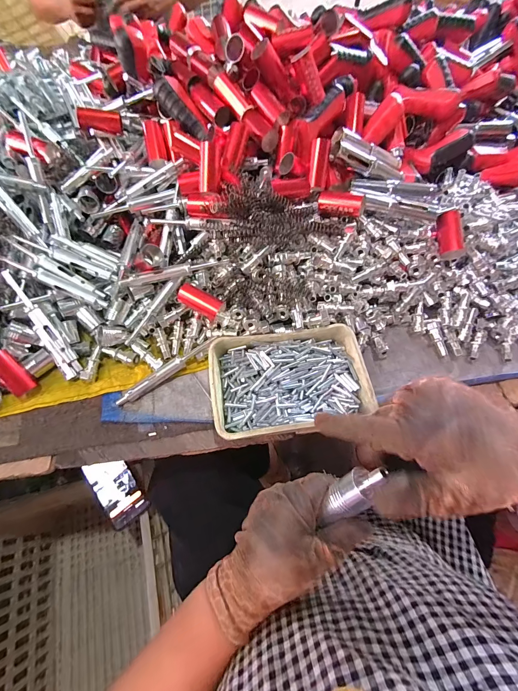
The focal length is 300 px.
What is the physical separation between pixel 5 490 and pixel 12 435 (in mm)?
554

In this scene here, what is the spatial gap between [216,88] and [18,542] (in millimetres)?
1024

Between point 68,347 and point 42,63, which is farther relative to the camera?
point 42,63

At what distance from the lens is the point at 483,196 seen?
0.53 metres

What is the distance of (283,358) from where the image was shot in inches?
16.00

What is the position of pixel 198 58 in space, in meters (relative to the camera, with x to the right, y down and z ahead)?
(-0.092, -0.434, 0.457)

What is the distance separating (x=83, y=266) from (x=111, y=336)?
0.11 meters

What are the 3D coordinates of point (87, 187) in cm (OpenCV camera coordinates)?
(-27.0, -24.9, 47.2)

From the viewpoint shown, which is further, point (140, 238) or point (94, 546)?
point (94, 546)

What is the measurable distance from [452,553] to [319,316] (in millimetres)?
359

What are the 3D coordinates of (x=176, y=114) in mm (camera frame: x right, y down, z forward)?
(-129, -360, 470)

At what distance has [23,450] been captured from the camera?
373 mm

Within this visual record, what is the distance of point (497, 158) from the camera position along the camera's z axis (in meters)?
0.60

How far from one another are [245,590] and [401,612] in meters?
0.12

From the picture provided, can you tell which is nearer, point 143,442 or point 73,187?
point 143,442

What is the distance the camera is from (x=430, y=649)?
0.20m

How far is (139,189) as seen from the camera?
0.46 meters

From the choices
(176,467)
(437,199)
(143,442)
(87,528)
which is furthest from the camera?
(87,528)

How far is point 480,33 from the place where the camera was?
0.75 meters

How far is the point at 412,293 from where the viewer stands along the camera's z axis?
438 mm

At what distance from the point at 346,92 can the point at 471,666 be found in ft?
2.20

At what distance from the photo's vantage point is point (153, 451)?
37.7 cm

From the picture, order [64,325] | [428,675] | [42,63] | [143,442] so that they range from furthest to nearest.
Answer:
[42,63] > [64,325] > [143,442] > [428,675]
